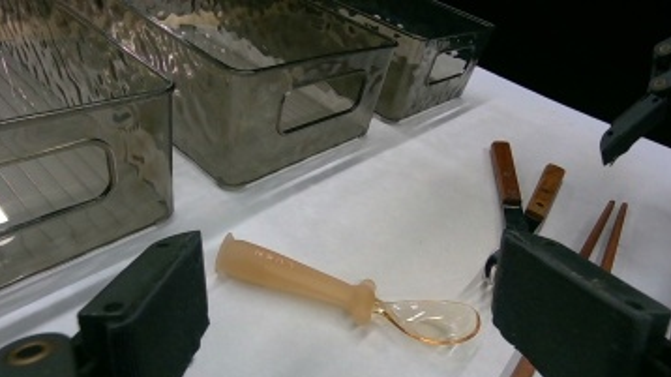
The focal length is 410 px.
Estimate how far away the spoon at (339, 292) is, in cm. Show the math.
Real span ≈ 13.4 cm
Endpoints: (219, 257), (476, 332)
Apparent span = √((476 − 219)² + (332 − 257)²) = 268 px
Distance = focal length × real span / apparent span = 410 × 13.4 / 268 = 20.5 cm
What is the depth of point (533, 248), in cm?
8.4
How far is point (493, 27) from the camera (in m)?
0.410
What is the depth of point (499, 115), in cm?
43.7
